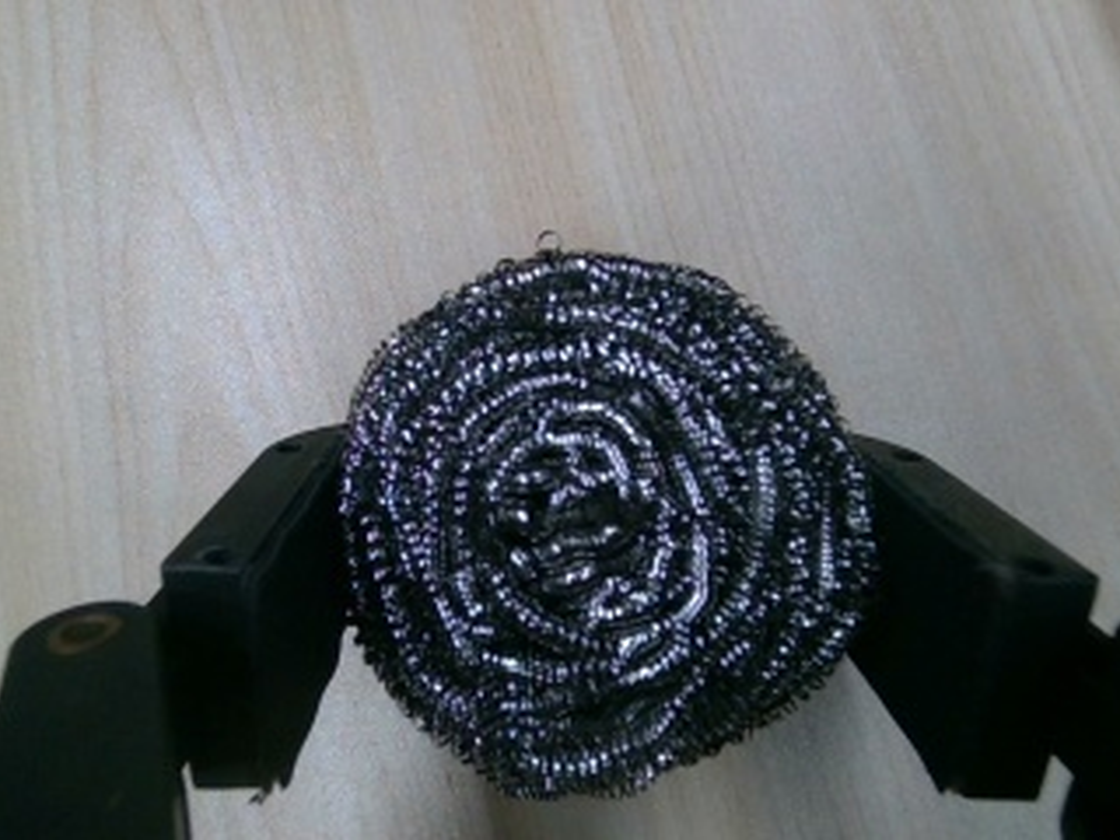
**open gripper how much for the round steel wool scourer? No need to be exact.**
0.05 metres

